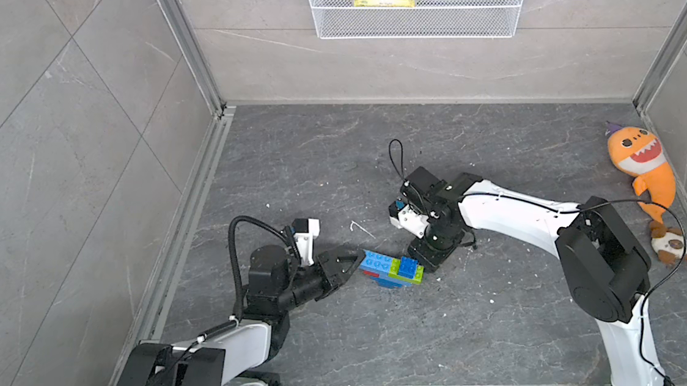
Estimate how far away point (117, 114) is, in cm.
86.9
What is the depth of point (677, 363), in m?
0.814
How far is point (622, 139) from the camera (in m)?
1.046
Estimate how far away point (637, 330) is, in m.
0.573
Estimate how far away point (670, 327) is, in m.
0.858
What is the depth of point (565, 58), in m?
1.146
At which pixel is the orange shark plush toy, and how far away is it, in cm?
(639, 154), 101.9 cm
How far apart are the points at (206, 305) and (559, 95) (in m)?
1.016
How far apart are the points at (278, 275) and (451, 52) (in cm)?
69.3
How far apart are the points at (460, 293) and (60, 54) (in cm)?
82.2
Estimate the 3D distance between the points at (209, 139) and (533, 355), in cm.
96.5
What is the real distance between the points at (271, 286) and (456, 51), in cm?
72.1
